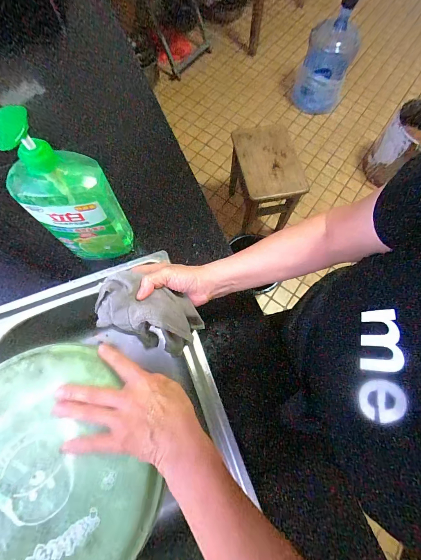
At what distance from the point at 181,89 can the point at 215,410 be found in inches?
69.35

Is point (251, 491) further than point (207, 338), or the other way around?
point (207, 338)

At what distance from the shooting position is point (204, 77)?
1.650 meters

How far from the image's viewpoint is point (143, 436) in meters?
0.295

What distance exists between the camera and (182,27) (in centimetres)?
164.2

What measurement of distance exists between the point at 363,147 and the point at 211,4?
1.221 meters

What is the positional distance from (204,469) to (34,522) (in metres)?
0.177

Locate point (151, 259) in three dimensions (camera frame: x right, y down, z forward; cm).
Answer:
(-10.6, -3.8, 52.9)

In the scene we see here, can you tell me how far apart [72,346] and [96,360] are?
0.037 metres

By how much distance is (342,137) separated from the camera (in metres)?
1.474

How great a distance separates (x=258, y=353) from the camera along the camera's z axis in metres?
0.497

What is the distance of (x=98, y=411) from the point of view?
0.315m

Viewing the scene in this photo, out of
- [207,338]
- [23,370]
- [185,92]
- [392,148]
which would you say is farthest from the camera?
[185,92]

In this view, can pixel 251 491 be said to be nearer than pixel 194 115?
Yes

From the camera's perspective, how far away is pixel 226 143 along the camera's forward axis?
1.513m

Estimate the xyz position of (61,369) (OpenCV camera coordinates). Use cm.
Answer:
(-17.1, 10.2, 34.5)

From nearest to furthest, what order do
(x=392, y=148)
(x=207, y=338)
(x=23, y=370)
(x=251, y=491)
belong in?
(x=23, y=370) → (x=251, y=491) → (x=207, y=338) → (x=392, y=148)

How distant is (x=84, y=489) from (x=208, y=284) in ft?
0.838

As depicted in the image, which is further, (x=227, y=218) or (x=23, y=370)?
(x=227, y=218)

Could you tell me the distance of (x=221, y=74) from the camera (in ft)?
5.380

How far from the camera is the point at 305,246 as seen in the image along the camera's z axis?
36.1cm

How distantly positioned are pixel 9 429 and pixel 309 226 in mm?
412

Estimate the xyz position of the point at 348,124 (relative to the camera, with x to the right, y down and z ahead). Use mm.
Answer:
(762, -859, 1495)
